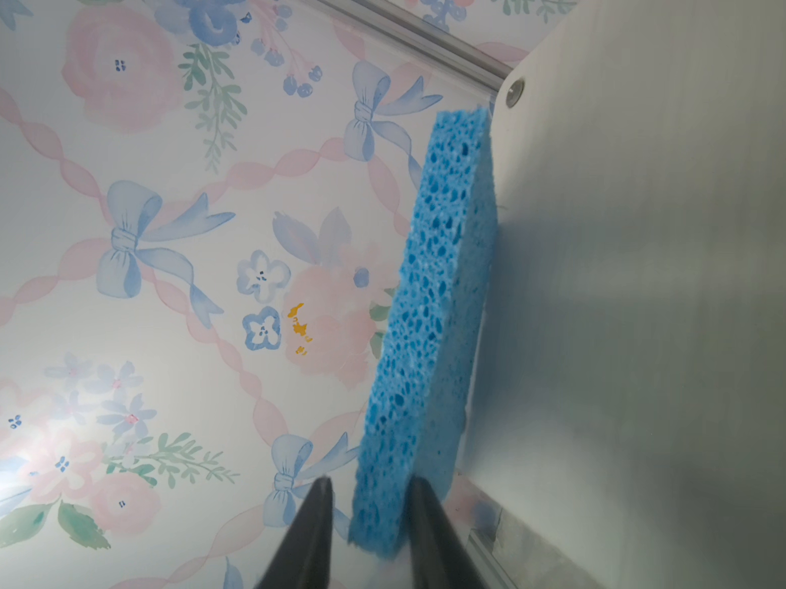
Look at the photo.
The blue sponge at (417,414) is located 0.026 m from the end effector's fingertips.
